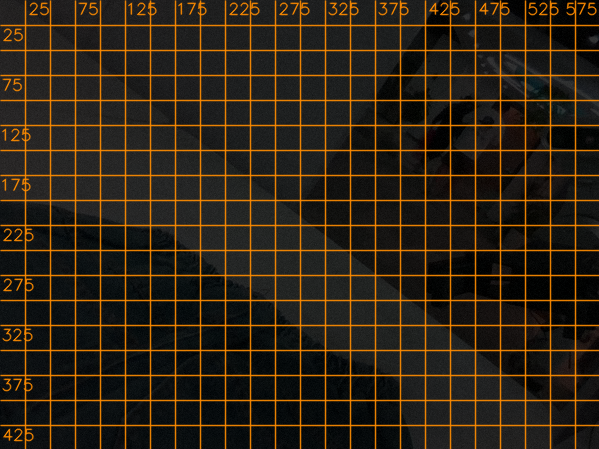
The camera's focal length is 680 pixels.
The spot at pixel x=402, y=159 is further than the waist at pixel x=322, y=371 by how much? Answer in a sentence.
Along the optical axis, the spot at pixel x=402, y=159 lies beyond the waist at pixel x=322, y=371 by 523.0 cm.
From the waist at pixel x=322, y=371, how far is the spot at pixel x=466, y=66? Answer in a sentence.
Measured in 3D, the distance from the waist at pixel x=322, y=371 to the spot at pixel x=466, y=66 is 544.5 cm.
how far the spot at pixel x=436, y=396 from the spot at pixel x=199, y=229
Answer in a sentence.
distance from the spot at pixel x=436, y=396 to the spot at pixel x=199, y=229 is roughly 26.4 cm
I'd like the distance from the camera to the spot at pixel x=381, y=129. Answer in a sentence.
In camera coordinates, the spot at pixel x=381, y=129 has a depth of 576.2 cm.
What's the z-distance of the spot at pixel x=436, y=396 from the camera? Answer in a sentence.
From the viewpoint of this photo, the spot at pixel x=436, y=396 is 62.0 cm away.
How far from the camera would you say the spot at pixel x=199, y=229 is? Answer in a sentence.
From the lens, the spot at pixel x=199, y=229 is about 63.8 cm away.
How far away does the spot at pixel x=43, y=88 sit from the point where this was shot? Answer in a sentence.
The estimated depth of the spot at pixel x=43, y=88 from the camera is 72.6 cm.
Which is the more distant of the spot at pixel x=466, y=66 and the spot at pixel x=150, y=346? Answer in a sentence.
Between the spot at pixel x=466, y=66 and the spot at pixel x=150, y=346, the greater distance from the camera belongs to the spot at pixel x=466, y=66.
